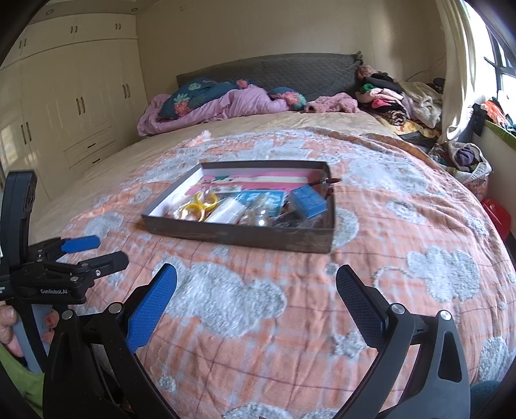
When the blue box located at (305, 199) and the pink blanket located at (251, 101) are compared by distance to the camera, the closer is the blue box.
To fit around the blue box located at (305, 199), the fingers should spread 4.5 cm.
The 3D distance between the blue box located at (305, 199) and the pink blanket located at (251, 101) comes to 143.6 cm.
